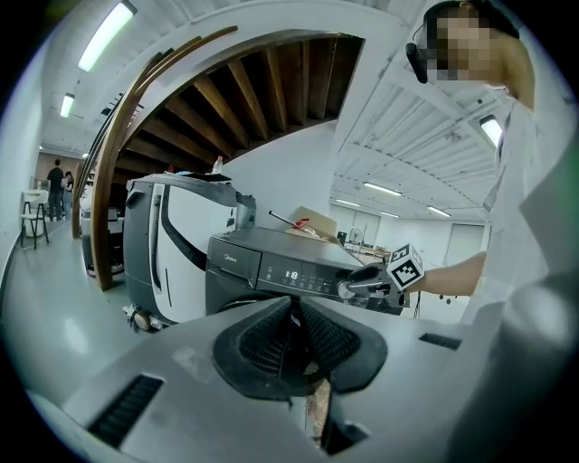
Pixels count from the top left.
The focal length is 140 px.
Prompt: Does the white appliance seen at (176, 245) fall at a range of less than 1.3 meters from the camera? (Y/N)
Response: Y

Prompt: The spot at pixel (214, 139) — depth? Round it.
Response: Maybe 1.2 meters.

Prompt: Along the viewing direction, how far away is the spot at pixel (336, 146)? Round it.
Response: Close to 1.9 meters.

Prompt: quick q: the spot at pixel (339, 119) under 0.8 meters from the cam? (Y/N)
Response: N

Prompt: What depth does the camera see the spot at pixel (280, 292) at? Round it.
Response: Estimated at 0.4 meters.

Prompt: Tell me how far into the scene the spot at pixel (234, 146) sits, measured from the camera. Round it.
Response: Approximately 1.6 meters.

